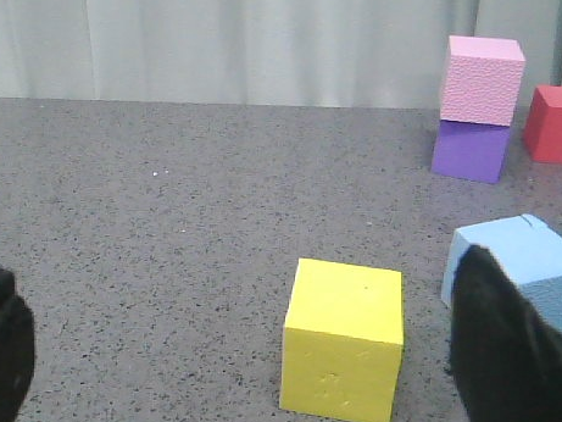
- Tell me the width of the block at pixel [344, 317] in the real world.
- About 2.3 in, judging by the image.
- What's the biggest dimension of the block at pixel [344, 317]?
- I make the block at pixel [344, 317] about 3.3 in.
